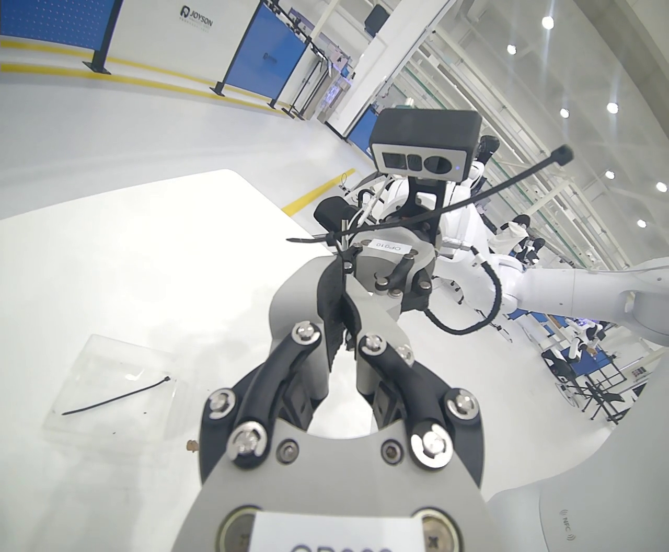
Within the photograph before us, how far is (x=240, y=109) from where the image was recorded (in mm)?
2846

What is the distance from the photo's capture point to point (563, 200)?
4.515m

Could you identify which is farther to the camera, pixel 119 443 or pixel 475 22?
pixel 475 22

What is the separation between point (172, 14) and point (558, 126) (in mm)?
5865

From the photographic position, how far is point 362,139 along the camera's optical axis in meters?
5.036

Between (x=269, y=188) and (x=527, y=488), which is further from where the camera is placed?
(x=269, y=188)

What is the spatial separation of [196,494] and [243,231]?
1.492ft

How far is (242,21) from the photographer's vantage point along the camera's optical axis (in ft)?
7.164

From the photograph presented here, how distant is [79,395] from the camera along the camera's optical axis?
227 mm

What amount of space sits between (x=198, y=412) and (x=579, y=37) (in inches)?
219.52

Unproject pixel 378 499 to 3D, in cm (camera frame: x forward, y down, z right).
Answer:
(5.1, 4.8, 0.8)

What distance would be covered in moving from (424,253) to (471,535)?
176 millimetres

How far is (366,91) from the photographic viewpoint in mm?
4360

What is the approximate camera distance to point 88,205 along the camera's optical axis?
13.81 inches

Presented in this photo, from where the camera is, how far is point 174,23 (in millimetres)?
1768

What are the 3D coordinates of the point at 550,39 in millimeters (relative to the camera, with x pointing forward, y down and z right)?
(3257, -3528, 3123)

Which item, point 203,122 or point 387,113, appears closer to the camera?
point 387,113

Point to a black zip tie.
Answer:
(490, 191)
